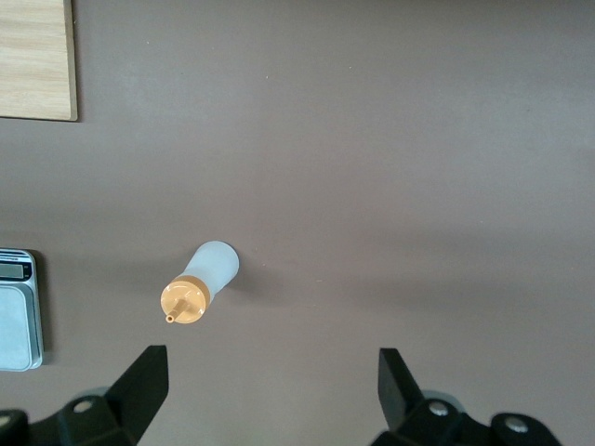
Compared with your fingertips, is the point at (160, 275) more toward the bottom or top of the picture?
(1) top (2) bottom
1
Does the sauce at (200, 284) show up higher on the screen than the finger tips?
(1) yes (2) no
1
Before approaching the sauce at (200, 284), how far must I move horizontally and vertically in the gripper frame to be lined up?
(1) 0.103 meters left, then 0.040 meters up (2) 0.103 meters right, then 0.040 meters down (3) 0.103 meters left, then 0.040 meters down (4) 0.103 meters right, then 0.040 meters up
3
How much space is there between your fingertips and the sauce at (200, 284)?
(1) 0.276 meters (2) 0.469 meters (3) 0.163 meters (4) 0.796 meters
1
